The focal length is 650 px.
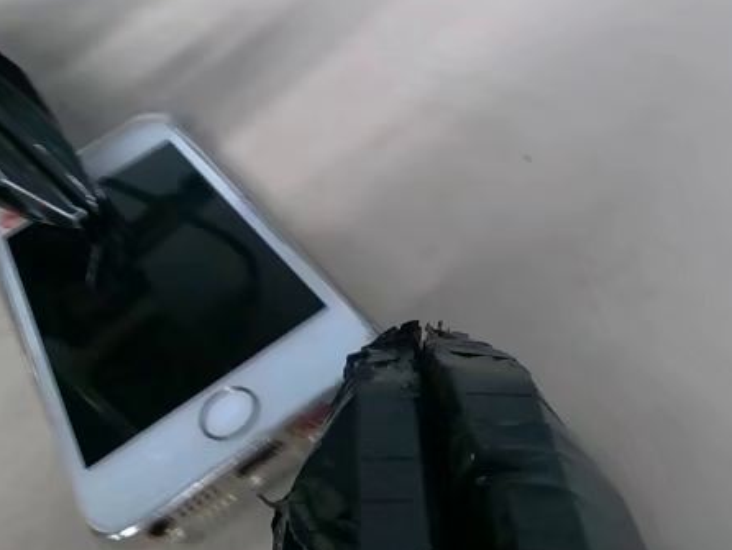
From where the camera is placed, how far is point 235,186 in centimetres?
15.7

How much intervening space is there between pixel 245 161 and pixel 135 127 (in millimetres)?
36

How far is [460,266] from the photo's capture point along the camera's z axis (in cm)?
13.0

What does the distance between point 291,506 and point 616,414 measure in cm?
6.1

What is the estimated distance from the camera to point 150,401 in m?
0.117

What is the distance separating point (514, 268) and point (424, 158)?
0.134 feet

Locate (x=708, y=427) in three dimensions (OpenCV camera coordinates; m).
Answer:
(0.052, 0.023, 0.099)

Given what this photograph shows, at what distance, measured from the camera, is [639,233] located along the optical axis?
0.417 feet

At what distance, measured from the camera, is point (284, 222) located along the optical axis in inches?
5.87

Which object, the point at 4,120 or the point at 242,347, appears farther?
the point at 4,120

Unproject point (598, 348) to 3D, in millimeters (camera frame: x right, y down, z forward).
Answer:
(40, 13, 112)

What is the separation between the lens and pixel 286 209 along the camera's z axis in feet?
0.500

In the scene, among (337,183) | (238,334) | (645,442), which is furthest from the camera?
(337,183)

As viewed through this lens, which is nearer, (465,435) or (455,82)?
(465,435)

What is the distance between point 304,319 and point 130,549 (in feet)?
0.164

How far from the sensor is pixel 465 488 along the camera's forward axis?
6.3 cm

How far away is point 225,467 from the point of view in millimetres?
106

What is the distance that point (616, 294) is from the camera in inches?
4.68

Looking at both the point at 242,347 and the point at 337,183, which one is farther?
the point at 337,183

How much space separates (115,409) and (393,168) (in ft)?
0.268

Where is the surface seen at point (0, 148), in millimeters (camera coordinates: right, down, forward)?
(-87, -30, 153)

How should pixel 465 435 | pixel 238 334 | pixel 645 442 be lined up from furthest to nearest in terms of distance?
pixel 238 334
pixel 645 442
pixel 465 435

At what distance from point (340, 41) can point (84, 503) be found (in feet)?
0.481
